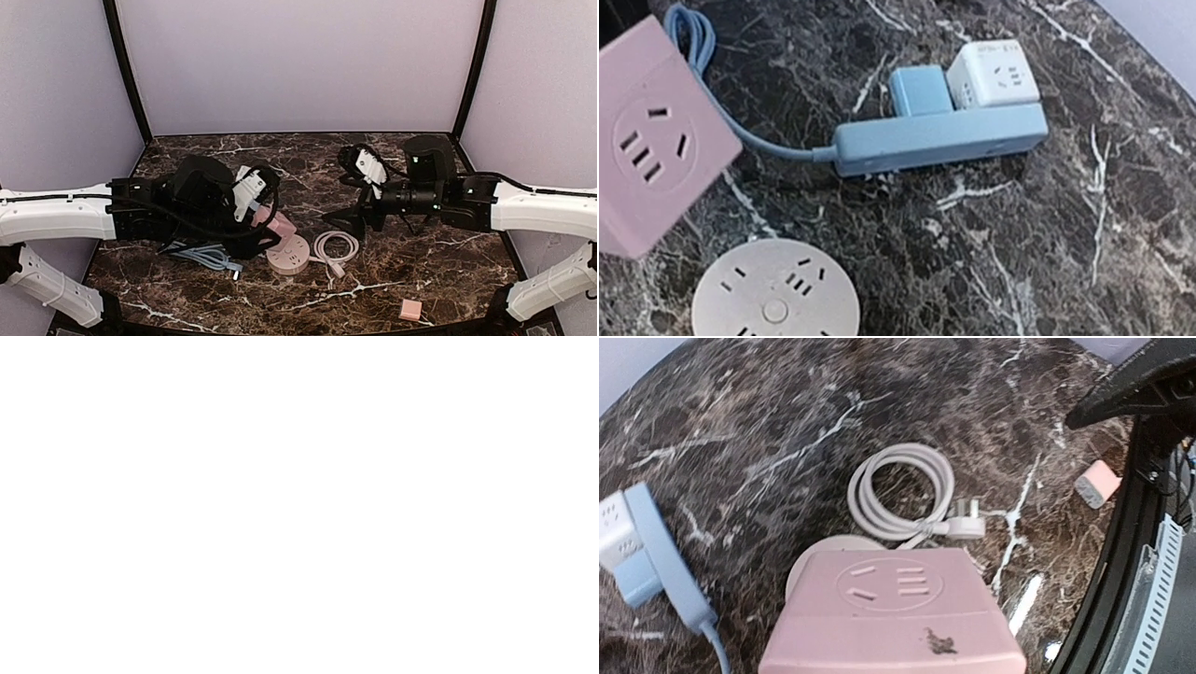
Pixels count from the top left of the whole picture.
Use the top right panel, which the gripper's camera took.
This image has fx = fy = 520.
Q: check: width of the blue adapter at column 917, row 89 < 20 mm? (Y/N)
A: N
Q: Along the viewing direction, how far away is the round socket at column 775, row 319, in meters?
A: 0.29 m
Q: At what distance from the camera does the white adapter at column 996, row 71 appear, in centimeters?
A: 40 cm
